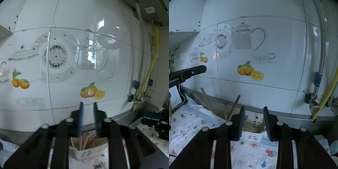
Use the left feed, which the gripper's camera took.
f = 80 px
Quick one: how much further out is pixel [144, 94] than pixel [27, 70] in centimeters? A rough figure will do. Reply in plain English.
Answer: The gap is 21 centimeters.
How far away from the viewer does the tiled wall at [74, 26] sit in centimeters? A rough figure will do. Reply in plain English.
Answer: Its depth is about 19 centimeters.
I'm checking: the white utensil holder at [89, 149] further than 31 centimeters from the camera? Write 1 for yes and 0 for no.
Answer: 0
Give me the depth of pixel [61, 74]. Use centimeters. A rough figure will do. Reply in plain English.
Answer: Close to 22 centimeters.
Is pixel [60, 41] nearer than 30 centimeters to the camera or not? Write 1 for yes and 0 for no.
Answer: 1
